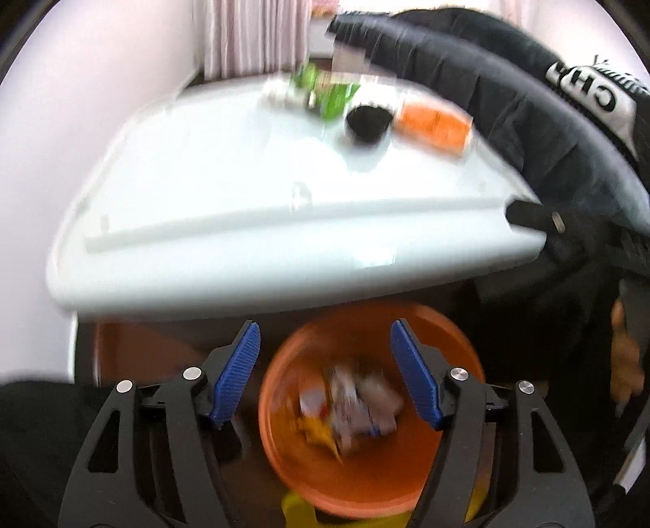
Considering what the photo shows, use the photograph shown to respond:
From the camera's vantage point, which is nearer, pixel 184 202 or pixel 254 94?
pixel 184 202

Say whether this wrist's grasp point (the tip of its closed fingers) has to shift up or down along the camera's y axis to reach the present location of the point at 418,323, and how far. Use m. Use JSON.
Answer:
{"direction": "down", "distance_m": 0.032}

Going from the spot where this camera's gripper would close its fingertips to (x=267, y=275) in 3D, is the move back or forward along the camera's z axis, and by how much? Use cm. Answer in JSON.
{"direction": "forward", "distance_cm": 4.5}

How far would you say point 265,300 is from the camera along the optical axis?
0.583 feet

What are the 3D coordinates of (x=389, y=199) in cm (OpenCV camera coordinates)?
(6.1, -6.3, 23.2)

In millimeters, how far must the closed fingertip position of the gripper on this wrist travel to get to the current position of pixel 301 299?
57

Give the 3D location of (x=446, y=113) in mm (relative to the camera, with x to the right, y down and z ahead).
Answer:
(173, -218, 284)

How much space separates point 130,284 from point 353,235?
7.57 inches

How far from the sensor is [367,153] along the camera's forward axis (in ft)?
0.908

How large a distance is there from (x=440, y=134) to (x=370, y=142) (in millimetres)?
111

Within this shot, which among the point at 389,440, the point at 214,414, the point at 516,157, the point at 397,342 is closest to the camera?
the point at 214,414

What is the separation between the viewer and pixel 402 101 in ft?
1.283

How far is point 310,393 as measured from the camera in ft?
1.309

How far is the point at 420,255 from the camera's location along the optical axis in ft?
0.637

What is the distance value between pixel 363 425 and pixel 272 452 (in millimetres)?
251

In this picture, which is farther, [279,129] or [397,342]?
[279,129]

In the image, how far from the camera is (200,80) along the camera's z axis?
1362mm

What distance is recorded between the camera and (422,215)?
226mm

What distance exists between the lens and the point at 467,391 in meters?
0.063

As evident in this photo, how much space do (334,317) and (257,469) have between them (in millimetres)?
389

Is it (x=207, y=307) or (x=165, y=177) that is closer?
(x=207, y=307)

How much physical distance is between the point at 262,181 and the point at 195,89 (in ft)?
5.935

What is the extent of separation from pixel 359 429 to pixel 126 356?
56.6 centimetres

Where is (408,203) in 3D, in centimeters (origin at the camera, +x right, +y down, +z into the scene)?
(8.1, -5.9, 23.2)

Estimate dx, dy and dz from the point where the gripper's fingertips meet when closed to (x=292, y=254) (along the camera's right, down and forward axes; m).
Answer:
(-0.025, -0.042, 0.057)

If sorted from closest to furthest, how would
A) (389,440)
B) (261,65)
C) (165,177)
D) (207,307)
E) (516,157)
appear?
(207,307)
(165,177)
(516,157)
(389,440)
(261,65)

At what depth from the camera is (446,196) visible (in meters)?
0.245
